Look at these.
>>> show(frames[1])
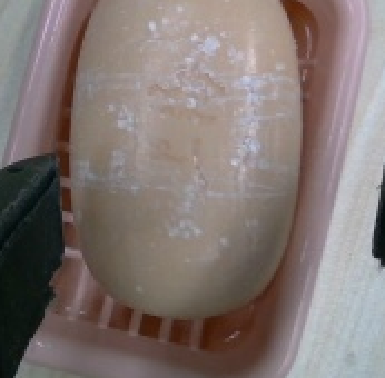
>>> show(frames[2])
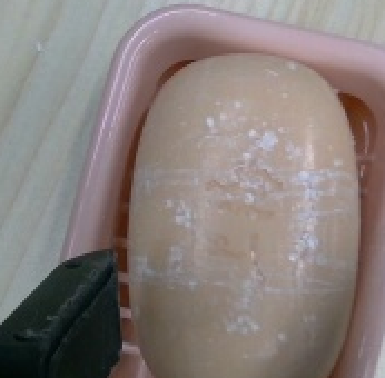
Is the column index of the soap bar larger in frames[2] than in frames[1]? yes
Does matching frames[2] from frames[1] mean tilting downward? no
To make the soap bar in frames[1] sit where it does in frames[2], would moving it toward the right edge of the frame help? yes
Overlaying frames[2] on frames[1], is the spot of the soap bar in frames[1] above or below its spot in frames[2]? above
